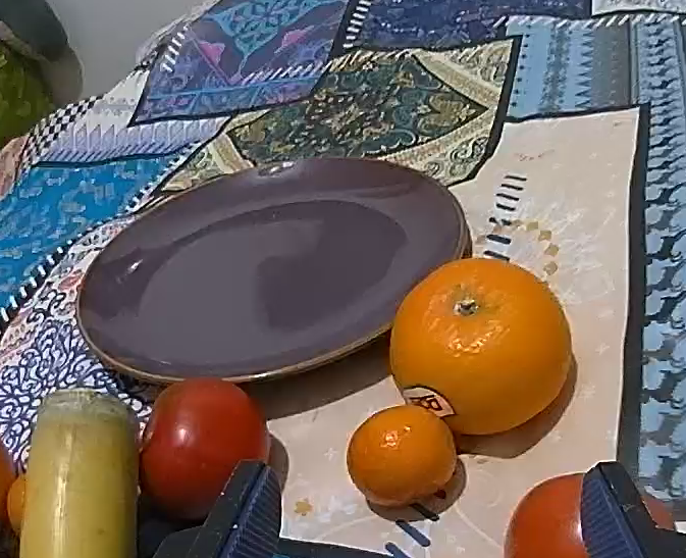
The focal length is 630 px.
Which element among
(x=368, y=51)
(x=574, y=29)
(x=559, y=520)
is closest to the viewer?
(x=559, y=520)

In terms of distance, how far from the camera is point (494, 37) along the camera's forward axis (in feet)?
1.501

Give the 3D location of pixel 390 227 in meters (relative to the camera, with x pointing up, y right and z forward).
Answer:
(0.025, 0.023, 0.309)

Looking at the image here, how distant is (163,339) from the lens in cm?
28.0

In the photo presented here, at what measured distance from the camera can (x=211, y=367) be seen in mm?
252

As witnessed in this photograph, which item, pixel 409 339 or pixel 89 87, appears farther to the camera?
pixel 89 87

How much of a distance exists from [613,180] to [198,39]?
0.469 meters

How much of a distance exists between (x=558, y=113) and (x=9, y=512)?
0.365 m

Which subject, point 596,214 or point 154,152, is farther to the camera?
point 154,152

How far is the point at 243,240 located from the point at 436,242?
108mm

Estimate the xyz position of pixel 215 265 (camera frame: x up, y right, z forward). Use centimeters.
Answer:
(0.7, -6.6, 32.4)

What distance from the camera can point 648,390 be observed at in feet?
0.623

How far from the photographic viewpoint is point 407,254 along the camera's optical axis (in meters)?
0.289

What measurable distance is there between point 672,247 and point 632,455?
9.0 cm

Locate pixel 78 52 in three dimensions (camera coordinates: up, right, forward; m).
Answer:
(0.640, -0.758, 1.597)

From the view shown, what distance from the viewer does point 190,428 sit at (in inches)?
7.74

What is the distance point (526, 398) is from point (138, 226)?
0.247m

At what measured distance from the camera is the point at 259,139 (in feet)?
1.556

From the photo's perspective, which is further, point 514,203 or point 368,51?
point 368,51

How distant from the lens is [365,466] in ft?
0.617

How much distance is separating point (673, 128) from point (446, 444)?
0.747 feet

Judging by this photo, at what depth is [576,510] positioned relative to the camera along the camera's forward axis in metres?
0.140

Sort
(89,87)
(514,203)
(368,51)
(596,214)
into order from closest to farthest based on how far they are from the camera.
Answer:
(596,214) → (514,203) → (368,51) → (89,87)
